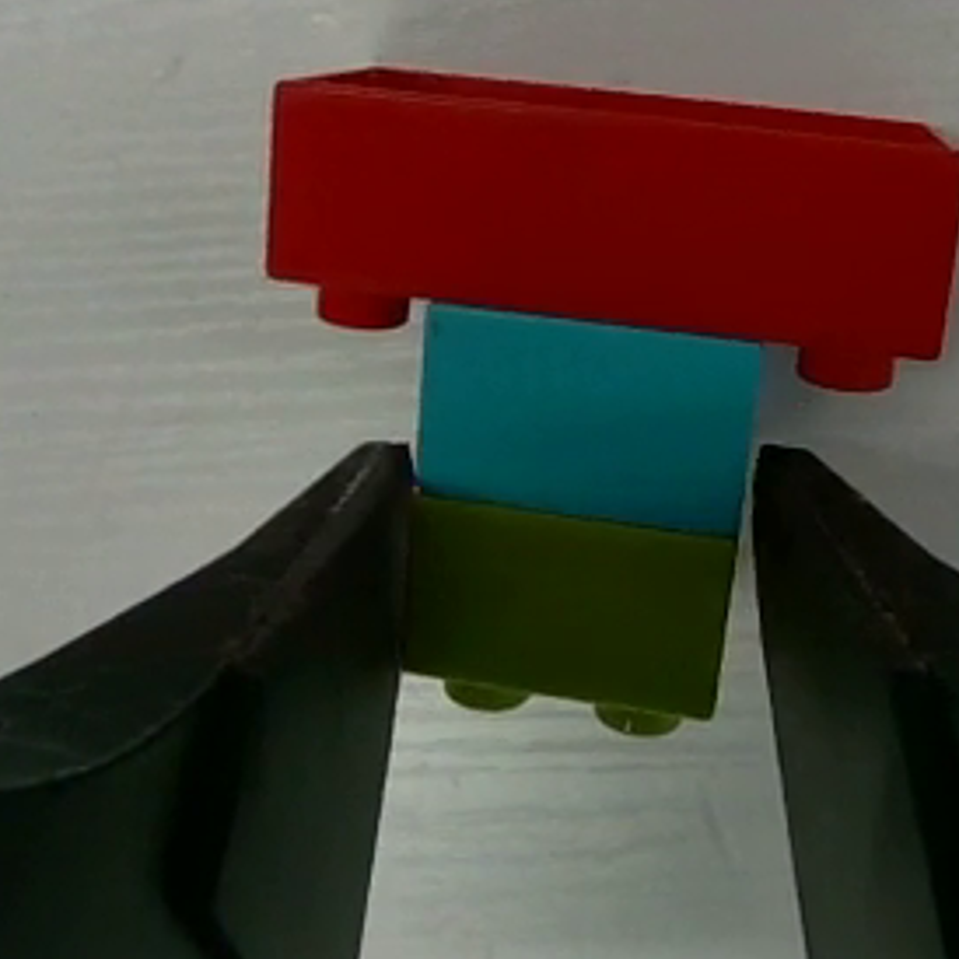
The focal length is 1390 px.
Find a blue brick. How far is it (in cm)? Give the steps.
Location: (547, 414)
Opposite edges: (420, 399), (750, 441)
Apparent size = sqrt((750 - 420)^2 + (441 - 399)^2) = 333 px
Physical size ≈ 3.1 cm
Distance from the camera = focal length * physical size / apparent size = 1390 * 3.1 / 333 = 12.9 cm
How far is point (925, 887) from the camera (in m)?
0.074
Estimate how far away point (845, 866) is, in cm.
9.9
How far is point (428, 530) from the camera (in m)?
0.132
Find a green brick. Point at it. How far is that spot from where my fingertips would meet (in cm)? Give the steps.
Where the fingertips would meet: at (580, 478), depth ≈ 14.9 cm
Green brick: at (533, 603), depth ≈ 13.3 cm
Ahead = object depth - fingertip depth = 13.3 - 14.9 = -1.6 cm
Right of the fingertips ≈ -0.4 cm
Down from the fingertips ≈ 1.0 cm
Total distance = sqrt(ahead^2 + right^2 + down^2) = sqrt((-1.6)^2 + (-0.4)^2 + 1.0^2) = 1.9 cm
